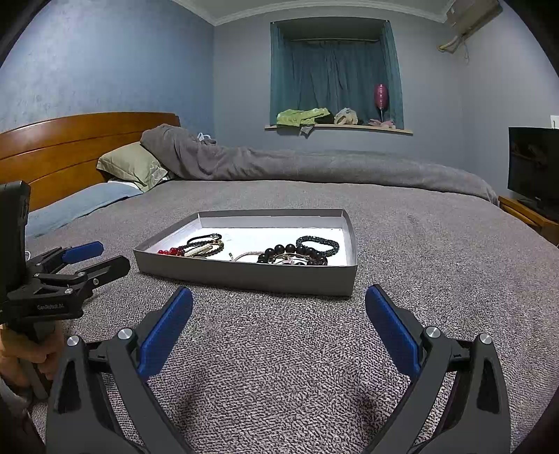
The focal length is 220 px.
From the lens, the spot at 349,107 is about 235.4 cm away.
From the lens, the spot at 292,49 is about 217.7 cm away.
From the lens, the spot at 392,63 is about 154.4 cm away.
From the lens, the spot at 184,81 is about 167.9 cm away.
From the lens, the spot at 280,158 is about 94.3 cm away.
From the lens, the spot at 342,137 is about 205.2 cm away.
